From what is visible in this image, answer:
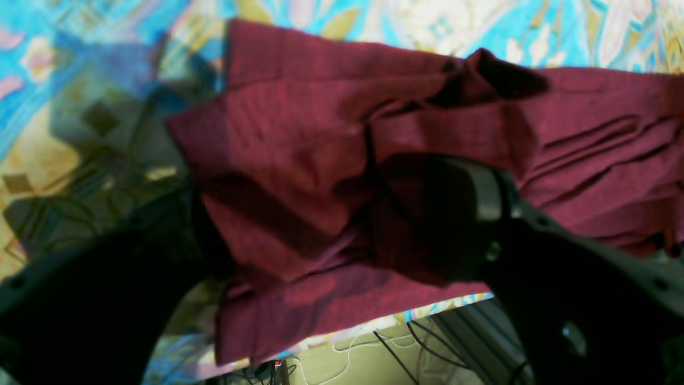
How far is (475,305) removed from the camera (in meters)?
0.326

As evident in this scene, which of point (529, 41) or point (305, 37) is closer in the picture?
point (305, 37)

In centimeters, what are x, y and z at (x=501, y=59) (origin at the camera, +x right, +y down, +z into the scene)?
(6.4, -5.7, 12.0)

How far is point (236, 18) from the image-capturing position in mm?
91

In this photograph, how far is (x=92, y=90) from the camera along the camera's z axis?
86 millimetres

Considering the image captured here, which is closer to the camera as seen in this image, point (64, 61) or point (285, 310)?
point (64, 61)

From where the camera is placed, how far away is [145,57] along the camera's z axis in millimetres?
87

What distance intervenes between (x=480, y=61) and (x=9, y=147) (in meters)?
0.162

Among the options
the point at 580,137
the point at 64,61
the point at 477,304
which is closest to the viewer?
the point at 64,61

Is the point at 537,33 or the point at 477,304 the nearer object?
the point at 537,33

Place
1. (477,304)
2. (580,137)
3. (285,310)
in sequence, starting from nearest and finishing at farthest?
(285,310), (580,137), (477,304)

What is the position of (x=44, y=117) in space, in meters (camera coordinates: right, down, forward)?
(-0.090, -0.023, 0.085)

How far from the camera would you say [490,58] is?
4.64 inches

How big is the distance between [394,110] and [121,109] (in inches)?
3.50

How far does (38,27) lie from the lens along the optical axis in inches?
2.99

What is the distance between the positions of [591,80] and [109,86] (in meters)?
0.219

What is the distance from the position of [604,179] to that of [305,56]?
18.1 cm

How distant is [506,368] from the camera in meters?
0.283

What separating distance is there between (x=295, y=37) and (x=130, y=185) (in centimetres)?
7.6

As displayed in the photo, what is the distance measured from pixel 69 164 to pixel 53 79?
26 millimetres

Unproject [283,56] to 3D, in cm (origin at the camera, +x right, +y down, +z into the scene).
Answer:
(-2.0, -4.4, 9.2)

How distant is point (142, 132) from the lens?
9.5 cm

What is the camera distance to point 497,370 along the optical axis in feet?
0.952
